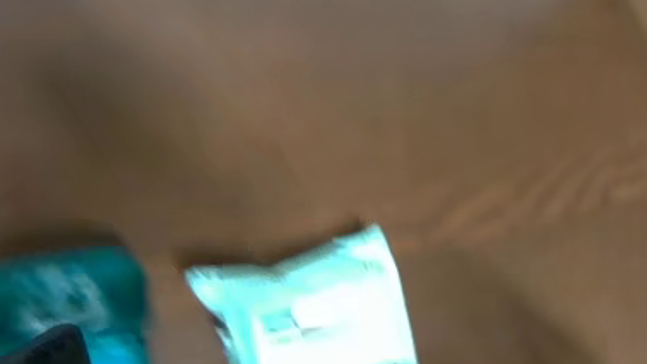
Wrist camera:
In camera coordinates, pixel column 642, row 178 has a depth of 57.5 centimetres.
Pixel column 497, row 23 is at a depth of 55.1 centimetres.
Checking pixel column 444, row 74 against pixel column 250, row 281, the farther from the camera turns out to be pixel column 444, row 74.
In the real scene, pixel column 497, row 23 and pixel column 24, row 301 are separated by 48.0 centimetres, point to point.
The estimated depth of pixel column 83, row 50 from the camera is 33.2 centimetres.
